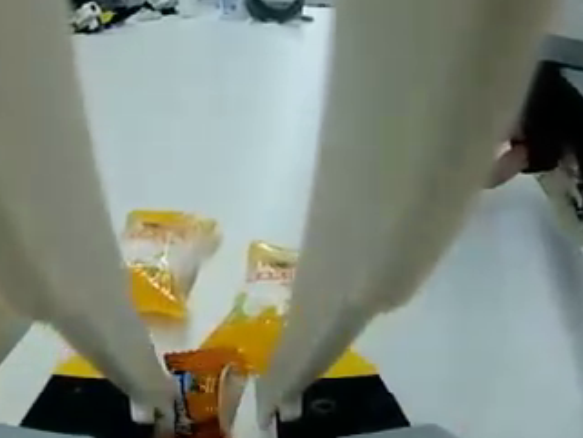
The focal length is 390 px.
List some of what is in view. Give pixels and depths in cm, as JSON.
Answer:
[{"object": "orange snack packet", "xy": [202, 397], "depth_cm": 11.5}, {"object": "white counter", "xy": [206, 139], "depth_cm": 30.9}]

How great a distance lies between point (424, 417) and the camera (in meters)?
0.129

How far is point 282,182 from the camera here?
0.260 m

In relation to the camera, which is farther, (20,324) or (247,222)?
(247,222)

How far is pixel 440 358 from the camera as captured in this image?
151 millimetres

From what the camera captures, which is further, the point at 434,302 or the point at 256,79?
the point at 256,79

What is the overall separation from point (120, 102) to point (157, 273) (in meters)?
0.294

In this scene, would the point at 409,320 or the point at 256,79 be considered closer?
the point at 409,320

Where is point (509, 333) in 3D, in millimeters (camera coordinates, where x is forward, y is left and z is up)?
(162, -110, -58)

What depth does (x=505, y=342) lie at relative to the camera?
158mm

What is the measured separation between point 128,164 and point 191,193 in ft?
0.217

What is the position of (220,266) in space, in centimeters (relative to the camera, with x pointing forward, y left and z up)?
(18.8, 3.5, -2.4)

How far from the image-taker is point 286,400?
0.074 metres

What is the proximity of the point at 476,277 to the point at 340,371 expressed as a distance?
137 millimetres

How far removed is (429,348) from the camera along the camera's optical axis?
0.157m

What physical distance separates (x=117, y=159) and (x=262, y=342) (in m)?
0.202

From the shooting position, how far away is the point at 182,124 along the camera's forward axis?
13.08 inches

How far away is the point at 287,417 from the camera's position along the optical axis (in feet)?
0.233
